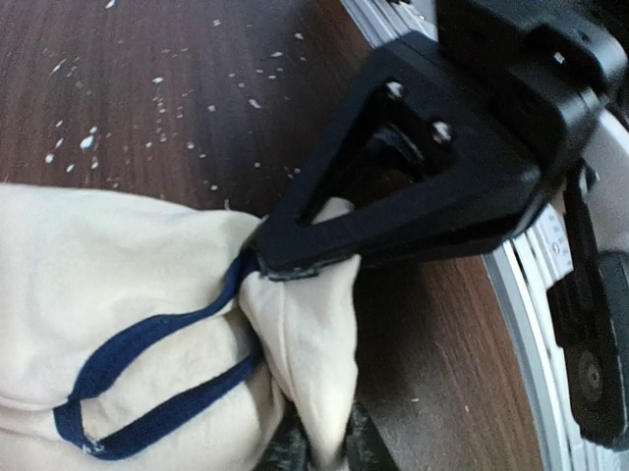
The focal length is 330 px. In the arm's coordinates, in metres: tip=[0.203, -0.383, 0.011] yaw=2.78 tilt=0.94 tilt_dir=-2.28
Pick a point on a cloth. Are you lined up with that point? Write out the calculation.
Cloth: pixel (96, 262)
Spot straight below the gripper: (314, 414)
Gap right in the picture ≈ -0.073 m
Gap up in the picture ≈ 0.038 m
Picture right, in the arm's axes = (cos(yaw), sin(yaw)) = (cos(2.78), sin(2.78)) = (-0.935, 0.354)
Picture up, in the arm's axes = (-sin(yaw), cos(yaw)) = (-0.354, -0.935)
Move = gap right · picture right + gap up · picture up = -0.073 · (-0.935, 0.354) + 0.038 · (-0.354, -0.935) = (0.055, -0.061) m
Goal = tip + move = (0.203, -0.383) + (0.055, -0.061) = (0.258, -0.444) m
Length of the move = √(0.055² + (-0.061)²) = 0.082 m
Lined up (within 0.02 m)? 0.082 ≥ 0.02, so no
